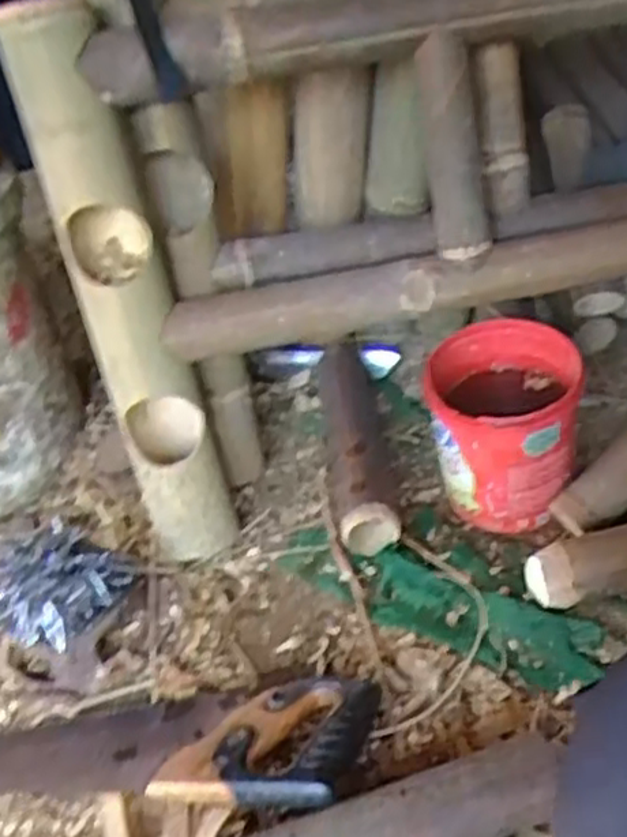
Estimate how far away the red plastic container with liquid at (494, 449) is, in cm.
86.6
